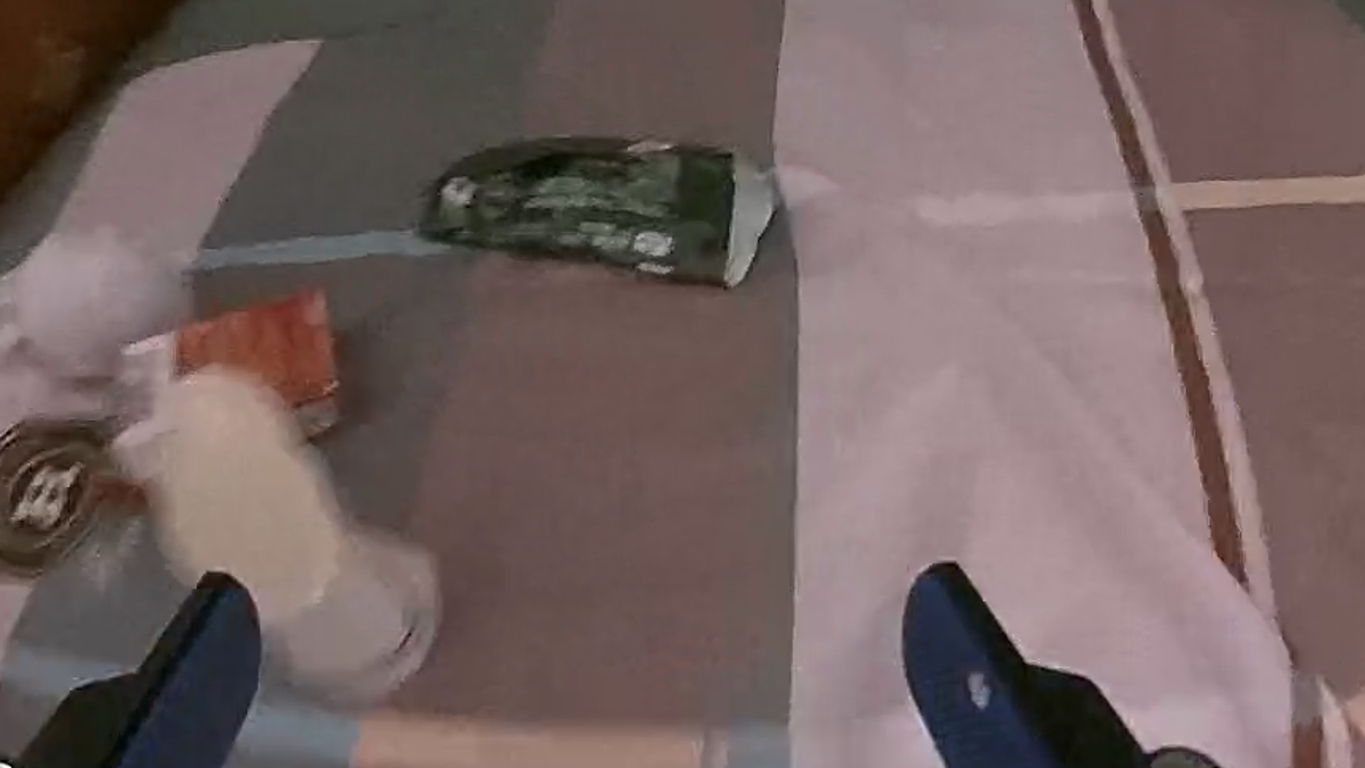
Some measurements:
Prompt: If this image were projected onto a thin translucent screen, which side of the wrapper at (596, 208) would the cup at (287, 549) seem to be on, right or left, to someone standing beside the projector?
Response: Left.

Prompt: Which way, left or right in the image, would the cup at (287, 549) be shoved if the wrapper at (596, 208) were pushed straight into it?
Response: Left.

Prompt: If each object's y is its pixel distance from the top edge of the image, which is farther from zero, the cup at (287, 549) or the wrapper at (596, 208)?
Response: The cup.

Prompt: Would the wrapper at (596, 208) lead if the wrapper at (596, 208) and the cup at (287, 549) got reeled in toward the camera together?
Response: No.

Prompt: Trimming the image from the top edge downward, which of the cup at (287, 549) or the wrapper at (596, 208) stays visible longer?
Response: The cup.

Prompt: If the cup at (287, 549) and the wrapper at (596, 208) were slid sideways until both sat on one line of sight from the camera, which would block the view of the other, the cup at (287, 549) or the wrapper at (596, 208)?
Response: The cup.

